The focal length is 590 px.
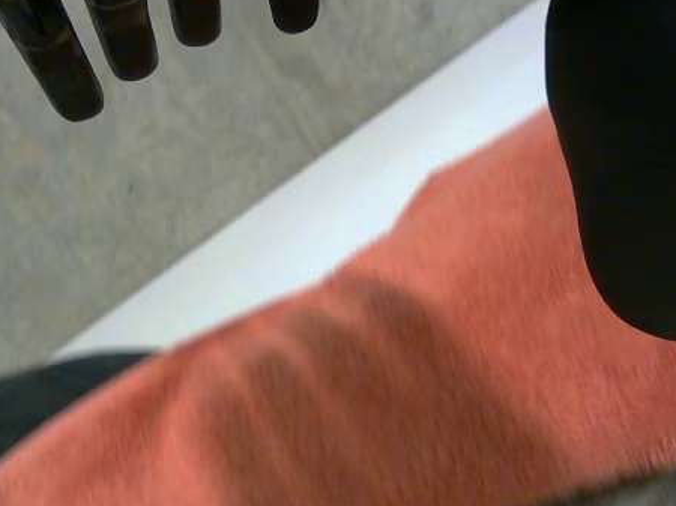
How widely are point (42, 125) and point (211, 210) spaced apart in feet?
0.657

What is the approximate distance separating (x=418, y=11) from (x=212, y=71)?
0.274 meters

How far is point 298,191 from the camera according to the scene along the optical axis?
2.182 feet

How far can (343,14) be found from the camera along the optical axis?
2.290ft

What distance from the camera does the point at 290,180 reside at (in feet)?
2.349

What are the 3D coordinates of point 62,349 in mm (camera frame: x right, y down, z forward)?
(-311, 109, 650)

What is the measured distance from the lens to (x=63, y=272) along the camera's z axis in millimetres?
635

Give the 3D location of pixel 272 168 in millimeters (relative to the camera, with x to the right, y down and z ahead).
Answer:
(-79, -101, 705)

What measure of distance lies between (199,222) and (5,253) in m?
0.208

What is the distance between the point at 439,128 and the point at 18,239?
1.487ft

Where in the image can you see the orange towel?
[428, 410]

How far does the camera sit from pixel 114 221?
2.117 feet

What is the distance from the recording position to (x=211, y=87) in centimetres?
65.5

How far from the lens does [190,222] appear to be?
68.0 centimetres

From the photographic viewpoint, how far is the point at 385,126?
689 millimetres
